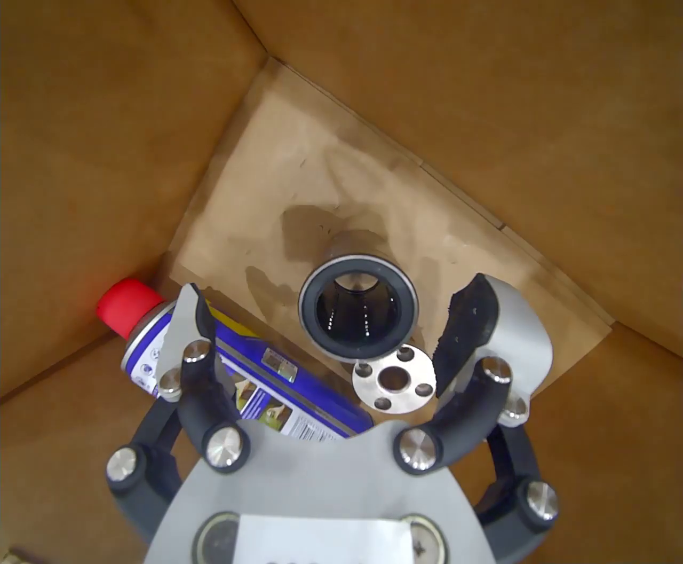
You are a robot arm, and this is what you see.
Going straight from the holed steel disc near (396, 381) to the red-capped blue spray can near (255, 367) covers 0.093 meters.
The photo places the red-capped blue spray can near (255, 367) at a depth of 0.152 meters.
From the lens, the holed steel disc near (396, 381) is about 0.171 meters away.
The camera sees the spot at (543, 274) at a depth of 0.161 meters.
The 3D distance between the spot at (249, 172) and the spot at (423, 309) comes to 0.149 meters.
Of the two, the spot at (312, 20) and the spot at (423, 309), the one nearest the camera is the spot at (312, 20).
